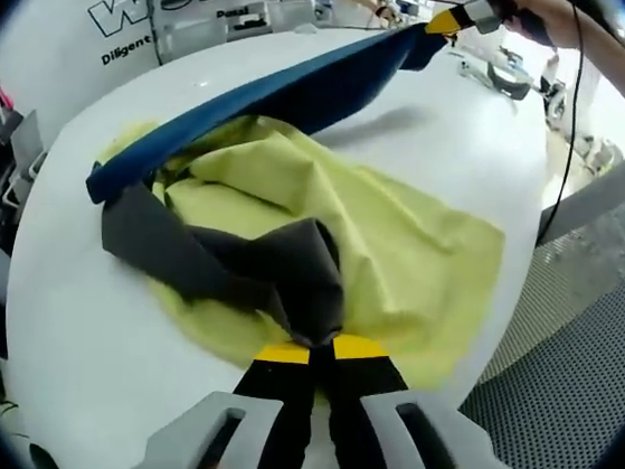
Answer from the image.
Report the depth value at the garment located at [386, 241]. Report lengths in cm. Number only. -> 14.5
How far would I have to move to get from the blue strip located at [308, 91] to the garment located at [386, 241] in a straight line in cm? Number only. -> 14.5
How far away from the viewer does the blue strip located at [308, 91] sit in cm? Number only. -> 18.2
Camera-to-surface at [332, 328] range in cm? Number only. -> 10.2
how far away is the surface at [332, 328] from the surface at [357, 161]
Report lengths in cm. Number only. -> 15.5
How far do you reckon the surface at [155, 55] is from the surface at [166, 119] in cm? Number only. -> 241.5
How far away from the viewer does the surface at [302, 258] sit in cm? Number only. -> 11.6
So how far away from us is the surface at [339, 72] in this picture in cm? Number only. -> 17.7
